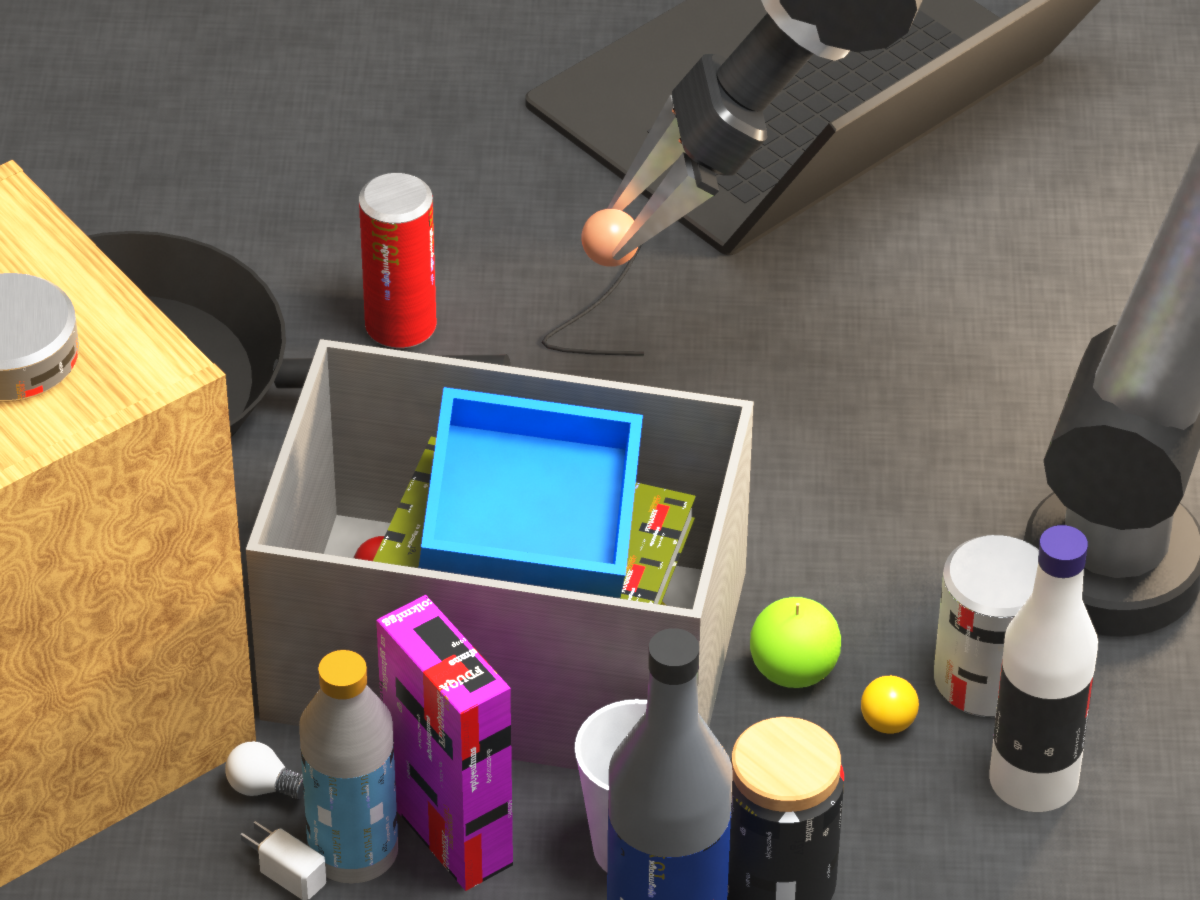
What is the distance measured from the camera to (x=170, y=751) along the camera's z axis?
106.73 inches

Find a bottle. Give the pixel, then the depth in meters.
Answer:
(1046, 682), 2.638 meters

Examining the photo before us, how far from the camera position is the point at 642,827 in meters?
2.497

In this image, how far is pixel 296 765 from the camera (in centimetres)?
275.5

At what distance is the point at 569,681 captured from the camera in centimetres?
269.1

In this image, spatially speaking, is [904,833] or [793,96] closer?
[904,833]

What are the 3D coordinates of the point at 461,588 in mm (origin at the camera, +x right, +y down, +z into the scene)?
(-89, 89, 2647)

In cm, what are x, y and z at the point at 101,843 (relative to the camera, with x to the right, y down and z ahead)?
(-32.9, 26.0, 270.8)

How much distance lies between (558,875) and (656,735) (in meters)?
0.256

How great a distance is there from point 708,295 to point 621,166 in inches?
5.79

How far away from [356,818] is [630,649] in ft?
0.681

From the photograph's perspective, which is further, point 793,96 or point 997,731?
point 793,96

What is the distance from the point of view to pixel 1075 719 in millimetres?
2672

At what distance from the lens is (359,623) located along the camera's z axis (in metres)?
2.691

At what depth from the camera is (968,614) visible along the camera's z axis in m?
2.719

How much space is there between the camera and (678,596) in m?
2.860

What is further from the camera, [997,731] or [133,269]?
[133,269]

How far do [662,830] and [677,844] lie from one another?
16mm
